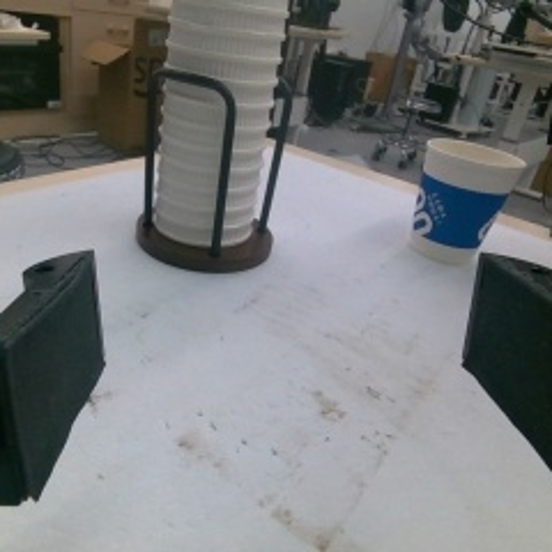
Quick question, how long is the cup near 470,173, in cm? Roughly is fine.
Roughly 11 cm.
Tell me the width of the cup near 470,173 in the real world. Answer in cm. Roughly is fine.
Roughly 6 cm.
Work out how far the cup near 470,173 is from the camera's viewpoint. Answer in cm. Roughly is fine.
Roughly 39 cm.
